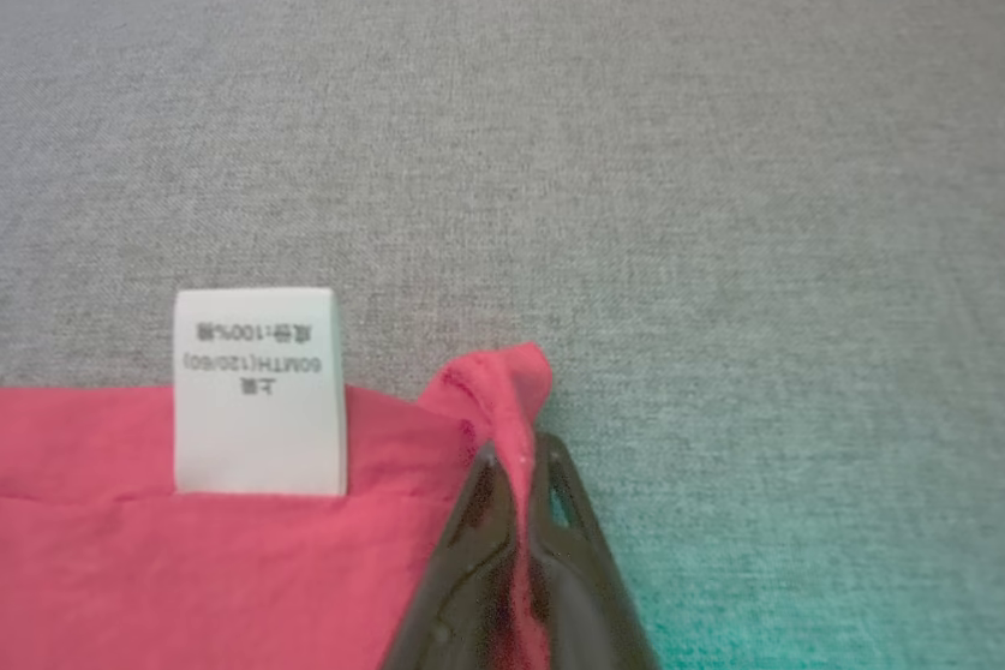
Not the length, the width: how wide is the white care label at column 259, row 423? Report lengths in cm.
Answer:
2.6 centimeters.
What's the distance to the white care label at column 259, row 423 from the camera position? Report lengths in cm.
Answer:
9.1 centimeters.
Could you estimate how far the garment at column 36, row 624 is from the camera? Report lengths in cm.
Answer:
8.9 centimeters.
